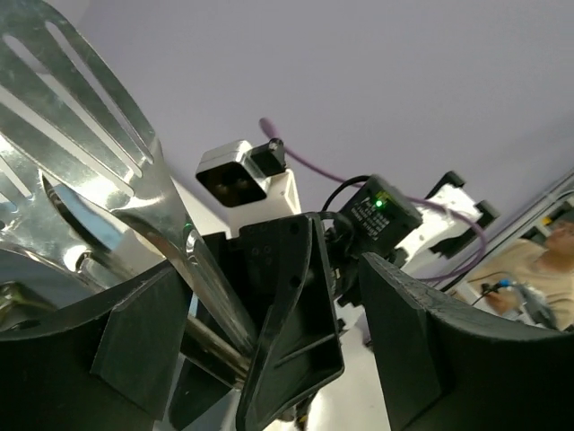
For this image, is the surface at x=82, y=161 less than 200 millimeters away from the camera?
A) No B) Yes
B
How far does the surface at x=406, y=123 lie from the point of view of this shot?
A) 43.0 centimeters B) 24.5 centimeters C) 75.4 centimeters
C
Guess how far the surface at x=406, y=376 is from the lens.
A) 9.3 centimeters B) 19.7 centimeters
A
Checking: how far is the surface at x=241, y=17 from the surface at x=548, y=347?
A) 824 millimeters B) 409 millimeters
A
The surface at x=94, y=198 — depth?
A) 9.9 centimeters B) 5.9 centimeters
A
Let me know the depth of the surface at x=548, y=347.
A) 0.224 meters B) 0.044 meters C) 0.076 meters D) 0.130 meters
B
